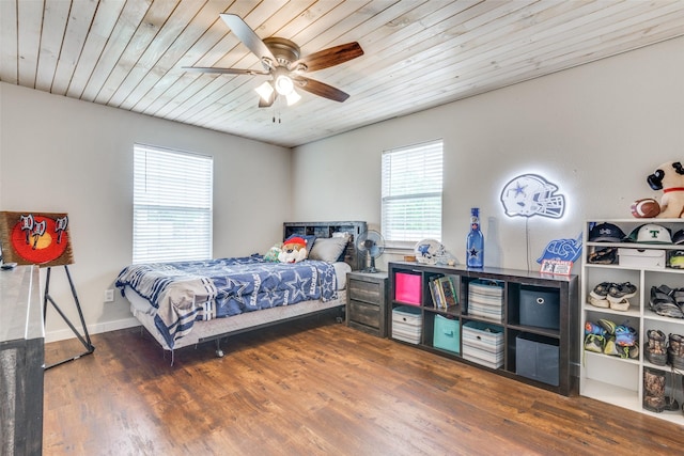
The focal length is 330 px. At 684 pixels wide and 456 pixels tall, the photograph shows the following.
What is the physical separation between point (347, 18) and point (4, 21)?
2079mm

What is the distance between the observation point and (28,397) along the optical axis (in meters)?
0.59

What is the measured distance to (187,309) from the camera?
2.53m

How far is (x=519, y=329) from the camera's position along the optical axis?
245cm

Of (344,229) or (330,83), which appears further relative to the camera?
(344,229)

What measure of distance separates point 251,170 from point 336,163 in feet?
3.96

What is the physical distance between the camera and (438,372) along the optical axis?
8.40 ft

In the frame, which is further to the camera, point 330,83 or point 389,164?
point 389,164

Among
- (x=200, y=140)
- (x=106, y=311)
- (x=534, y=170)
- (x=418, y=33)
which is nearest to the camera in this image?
(x=418, y=33)

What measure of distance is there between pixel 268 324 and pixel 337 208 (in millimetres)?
1835

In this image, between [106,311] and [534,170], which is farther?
[106,311]

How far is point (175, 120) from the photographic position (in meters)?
3.84

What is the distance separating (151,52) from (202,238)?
7.62 feet

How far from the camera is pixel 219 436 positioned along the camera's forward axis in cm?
178

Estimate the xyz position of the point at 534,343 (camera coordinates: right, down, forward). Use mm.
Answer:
(1365, 817, 2346)

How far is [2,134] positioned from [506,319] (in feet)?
14.8

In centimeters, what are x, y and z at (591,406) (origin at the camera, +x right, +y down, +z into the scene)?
(157, 112, 209)

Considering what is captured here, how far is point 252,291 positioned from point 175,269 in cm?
94

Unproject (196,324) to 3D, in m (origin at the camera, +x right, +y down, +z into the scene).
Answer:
(-1.15, 0.76, 2.62)

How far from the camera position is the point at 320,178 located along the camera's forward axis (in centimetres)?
465

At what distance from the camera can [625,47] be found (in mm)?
2254

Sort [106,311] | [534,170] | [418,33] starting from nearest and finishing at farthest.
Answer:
[418,33] → [534,170] → [106,311]

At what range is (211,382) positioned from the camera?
2367 millimetres
